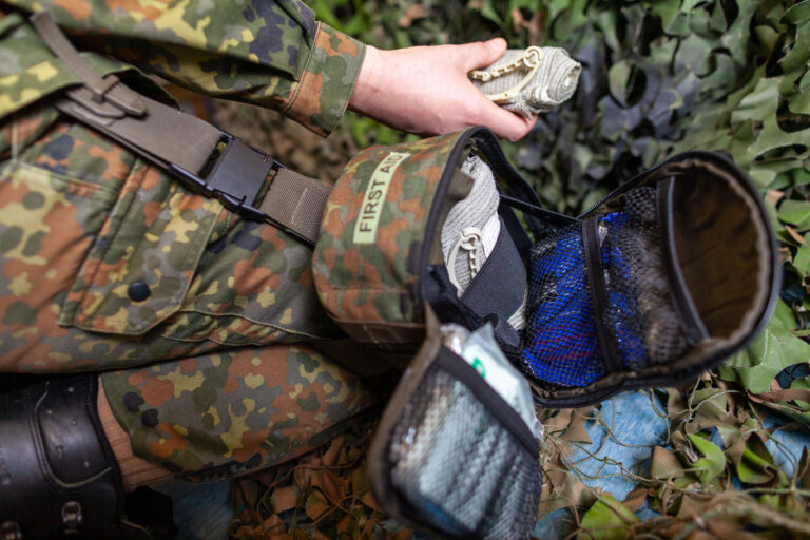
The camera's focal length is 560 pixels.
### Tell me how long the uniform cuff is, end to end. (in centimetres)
~10.6 cm

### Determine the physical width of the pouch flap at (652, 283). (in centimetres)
~17.2 cm

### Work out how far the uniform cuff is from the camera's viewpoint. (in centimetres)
~58.5 cm

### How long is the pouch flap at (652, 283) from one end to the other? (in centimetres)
~25.4 cm

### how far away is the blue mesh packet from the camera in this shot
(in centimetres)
~51.7 cm

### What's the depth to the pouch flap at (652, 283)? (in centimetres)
~48.4 cm

